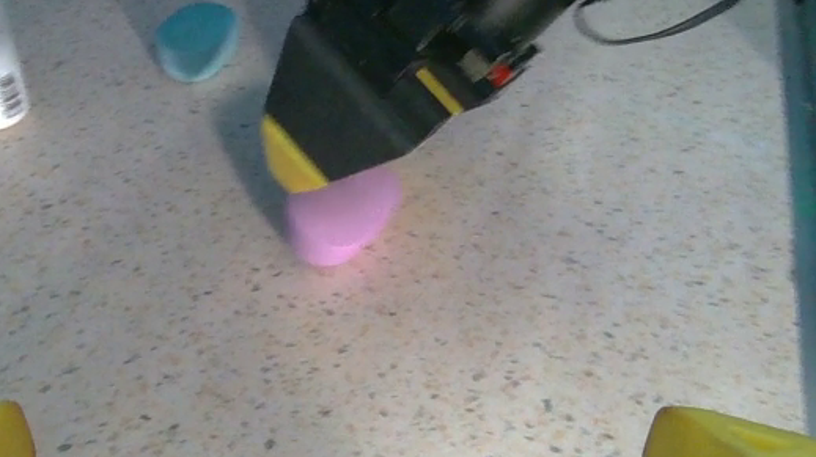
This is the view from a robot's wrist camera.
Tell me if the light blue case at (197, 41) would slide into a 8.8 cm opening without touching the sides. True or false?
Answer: True.
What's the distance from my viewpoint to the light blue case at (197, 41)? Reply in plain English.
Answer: Measured from the camera, the light blue case at (197, 41) is 35.9 cm away.
